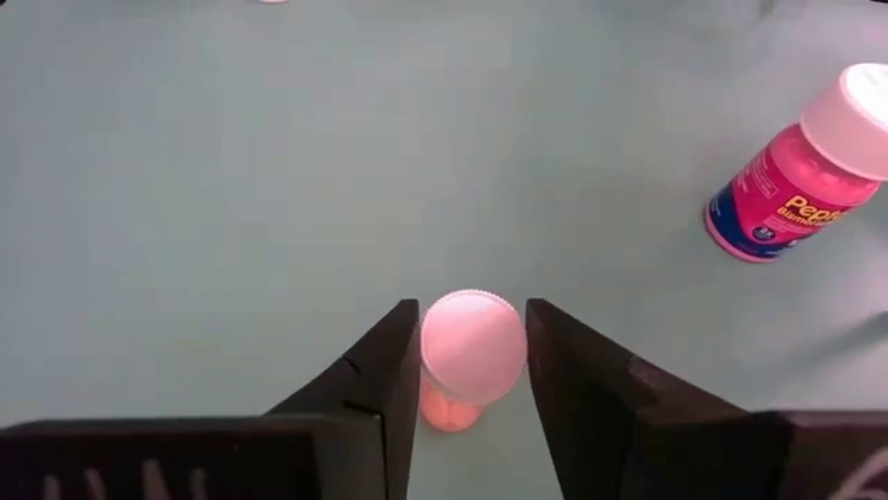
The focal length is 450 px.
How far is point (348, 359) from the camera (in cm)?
7.4
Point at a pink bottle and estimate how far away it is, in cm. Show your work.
Pixel: (815, 174)
Edge pixels: (782, 132), (854, 208)
Size in the image = sqrt((854 - 782)^2 + (208 - 132)^2) = 105 px
Real size: about 3.5 cm
Distance = focal length * real size / size in the image = 450 * 3.5 / 105 = 15.0 cm
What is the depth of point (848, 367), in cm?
17.3
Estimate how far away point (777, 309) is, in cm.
18.3
